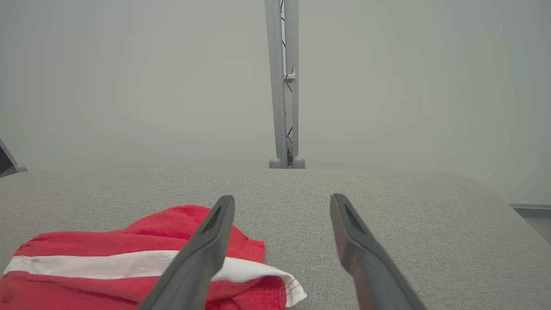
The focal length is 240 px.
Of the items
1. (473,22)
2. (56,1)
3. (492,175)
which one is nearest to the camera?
(473,22)

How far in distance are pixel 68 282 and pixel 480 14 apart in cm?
84.3

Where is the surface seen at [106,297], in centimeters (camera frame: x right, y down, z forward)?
(-14.8, 12.4, 19.5)

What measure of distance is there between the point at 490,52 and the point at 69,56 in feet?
3.59

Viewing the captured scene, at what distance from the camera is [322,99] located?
2.229 ft

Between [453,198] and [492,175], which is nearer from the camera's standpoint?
[453,198]

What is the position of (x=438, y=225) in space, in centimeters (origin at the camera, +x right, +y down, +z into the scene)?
(22.0, 9.5, 30.8)

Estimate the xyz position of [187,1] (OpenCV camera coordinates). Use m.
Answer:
(-0.210, -0.364, 0.604)

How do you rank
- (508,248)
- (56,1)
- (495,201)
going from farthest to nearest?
(56,1), (495,201), (508,248)

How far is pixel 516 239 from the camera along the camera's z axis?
0.28m

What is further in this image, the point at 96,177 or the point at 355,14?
the point at 355,14

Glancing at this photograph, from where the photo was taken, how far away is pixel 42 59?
68.8 cm

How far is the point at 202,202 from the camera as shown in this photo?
0.37 metres

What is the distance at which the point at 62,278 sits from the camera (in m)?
0.19

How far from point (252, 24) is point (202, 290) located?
652 millimetres

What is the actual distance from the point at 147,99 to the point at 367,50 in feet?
2.03

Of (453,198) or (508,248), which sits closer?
(508,248)

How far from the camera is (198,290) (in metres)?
0.07

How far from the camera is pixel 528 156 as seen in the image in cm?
67.1

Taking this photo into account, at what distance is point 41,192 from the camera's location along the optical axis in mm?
436

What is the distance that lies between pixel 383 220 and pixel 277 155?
48.6cm

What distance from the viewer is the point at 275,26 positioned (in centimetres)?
61.2

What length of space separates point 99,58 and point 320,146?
0.67 m
